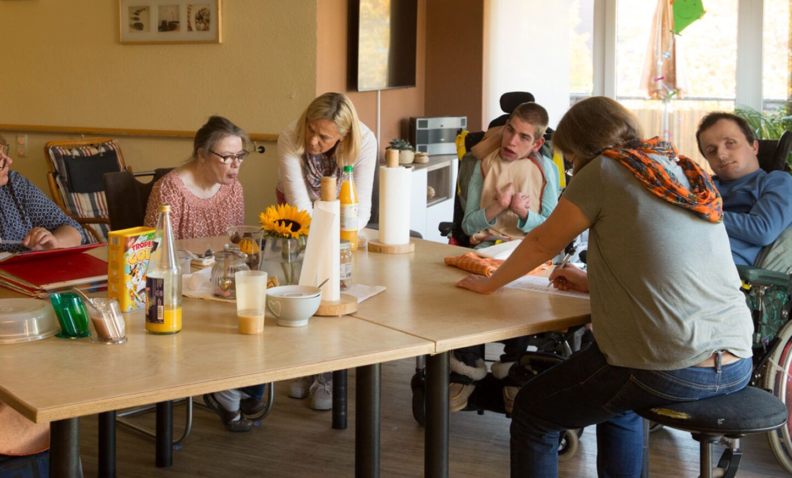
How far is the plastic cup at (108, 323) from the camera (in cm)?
175.4
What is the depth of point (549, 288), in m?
2.346
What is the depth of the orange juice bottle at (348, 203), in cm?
275.4
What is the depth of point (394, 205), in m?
2.789
